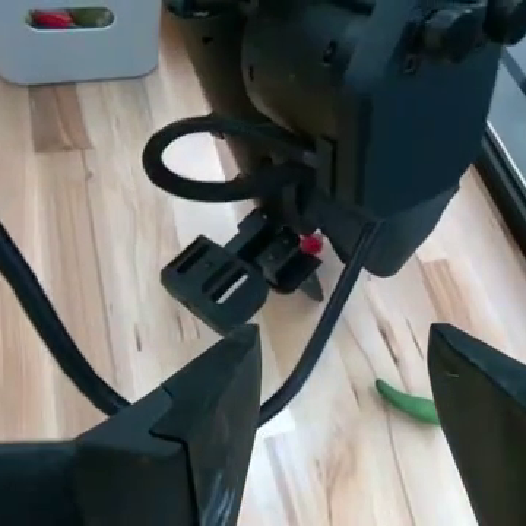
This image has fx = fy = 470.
> Camera distance of the green chili at x=408, y=402? Answer in a sentence.
In camera coordinates, the green chili at x=408, y=402 has a depth of 30.0 cm.
> How far sideways must you move the gripper to be aligned with the green chili at x=408, y=402? Answer in a sentence.
Relative to the jaws, the side-to-side position of the green chili at x=408, y=402 is 5.7 cm right.
> In the camera's picture, would you move the gripper up or down to point at the green chili at x=408, y=402? Answer in a sentence.
Going by the hand-eye camera, the hand must shift toward the green chili at x=408, y=402 down.
